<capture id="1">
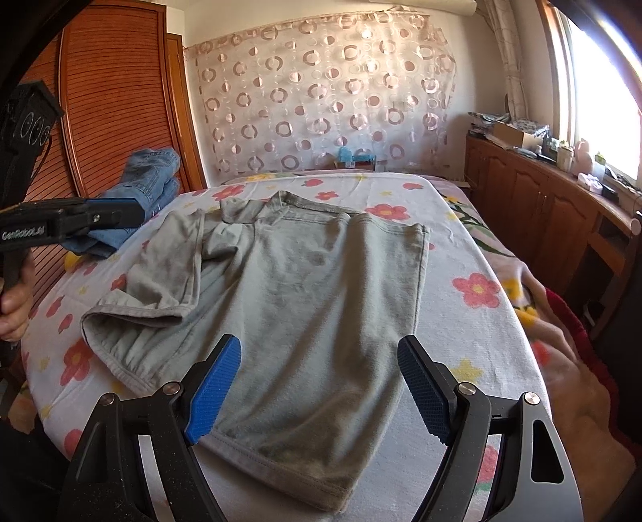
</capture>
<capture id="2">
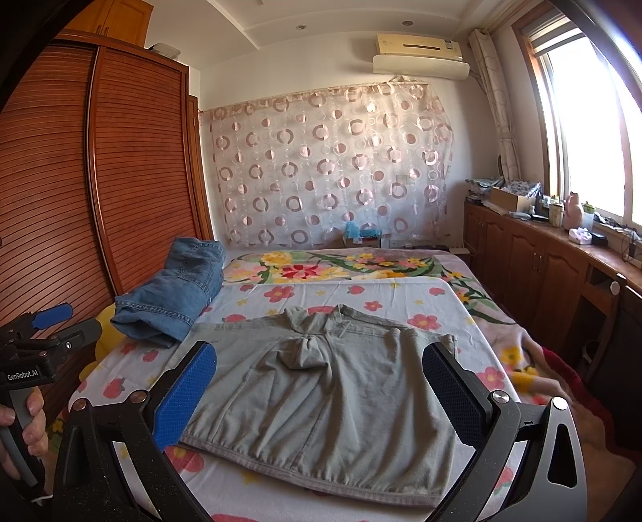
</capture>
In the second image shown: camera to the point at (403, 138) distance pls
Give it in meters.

1.81 metres

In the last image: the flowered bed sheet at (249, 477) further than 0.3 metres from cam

no

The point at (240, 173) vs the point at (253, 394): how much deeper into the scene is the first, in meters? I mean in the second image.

1.91 metres

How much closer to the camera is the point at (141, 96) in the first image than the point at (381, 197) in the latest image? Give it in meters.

1.24 metres

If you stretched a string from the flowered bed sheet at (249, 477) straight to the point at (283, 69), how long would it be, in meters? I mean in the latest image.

2.58 metres

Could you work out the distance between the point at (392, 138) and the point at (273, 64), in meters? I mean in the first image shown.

1.14 metres

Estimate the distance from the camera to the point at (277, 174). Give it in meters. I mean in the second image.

2.08 metres

